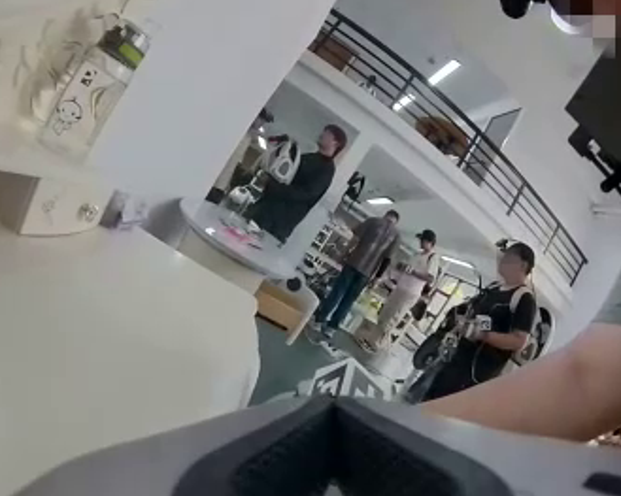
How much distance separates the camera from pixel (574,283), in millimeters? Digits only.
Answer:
4539
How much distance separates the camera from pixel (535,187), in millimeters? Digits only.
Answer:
4280
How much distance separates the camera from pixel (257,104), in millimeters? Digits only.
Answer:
1542
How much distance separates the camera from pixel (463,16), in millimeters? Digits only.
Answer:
3801
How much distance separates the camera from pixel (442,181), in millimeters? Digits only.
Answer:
3856
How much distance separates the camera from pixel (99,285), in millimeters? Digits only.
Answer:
291
